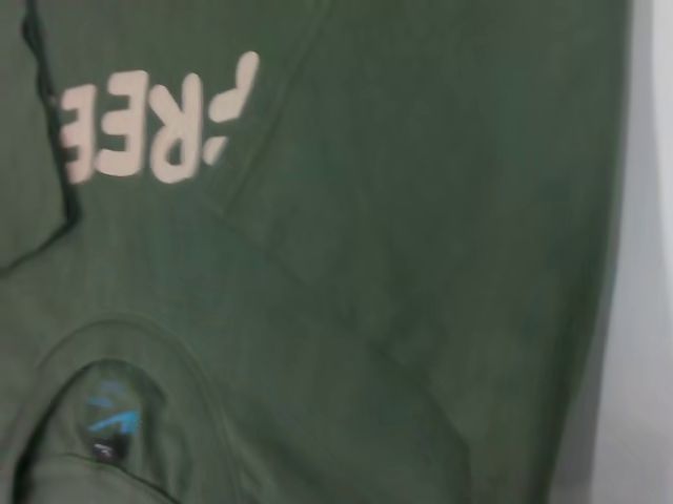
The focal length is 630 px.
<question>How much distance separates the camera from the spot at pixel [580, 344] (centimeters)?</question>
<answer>about 18.9 cm</answer>
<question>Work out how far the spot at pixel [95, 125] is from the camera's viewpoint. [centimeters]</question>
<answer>about 34.3 cm</answer>
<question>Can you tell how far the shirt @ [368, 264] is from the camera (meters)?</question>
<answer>about 0.234 m</answer>
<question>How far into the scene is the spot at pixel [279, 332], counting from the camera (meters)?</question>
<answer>about 0.256 m</answer>
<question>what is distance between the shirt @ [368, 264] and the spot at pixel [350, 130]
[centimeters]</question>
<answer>about 5.3 cm</answer>
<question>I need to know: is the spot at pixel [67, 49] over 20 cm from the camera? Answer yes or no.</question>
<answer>yes</answer>
